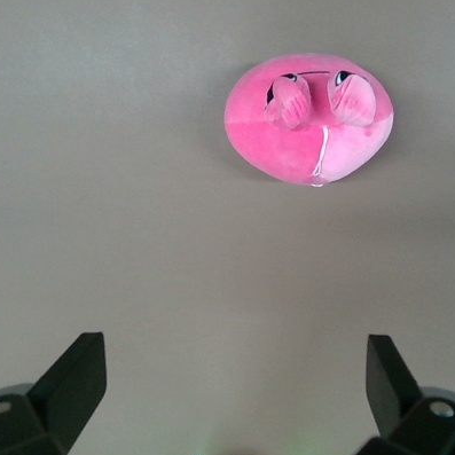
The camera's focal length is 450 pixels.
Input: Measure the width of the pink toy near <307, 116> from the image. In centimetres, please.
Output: Something like 18.4 cm.
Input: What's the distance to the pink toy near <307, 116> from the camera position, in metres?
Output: 0.429 m, roughly.
